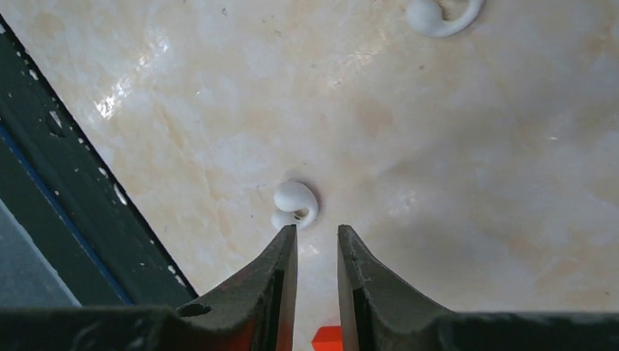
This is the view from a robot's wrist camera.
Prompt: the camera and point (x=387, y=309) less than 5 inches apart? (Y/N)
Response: Y

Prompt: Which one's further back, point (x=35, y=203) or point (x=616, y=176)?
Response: Point (x=35, y=203)

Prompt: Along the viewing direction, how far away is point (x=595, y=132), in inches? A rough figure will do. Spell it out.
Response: Five inches

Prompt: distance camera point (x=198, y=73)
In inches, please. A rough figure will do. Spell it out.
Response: Eight inches

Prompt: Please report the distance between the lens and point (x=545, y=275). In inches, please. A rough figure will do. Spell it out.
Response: Six inches

